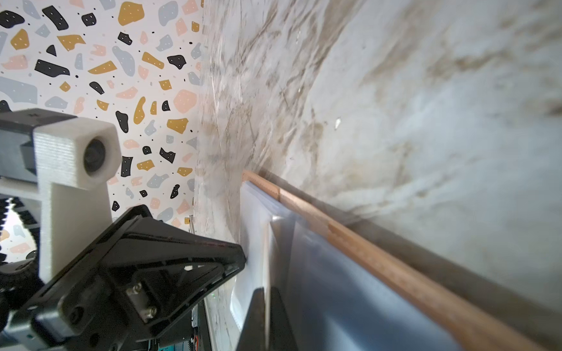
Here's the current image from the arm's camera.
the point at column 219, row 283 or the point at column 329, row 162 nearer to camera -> The point at column 329, row 162.
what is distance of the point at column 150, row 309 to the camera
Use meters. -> 0.135 meters.
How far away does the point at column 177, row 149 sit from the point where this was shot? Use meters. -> 0.588 meters.
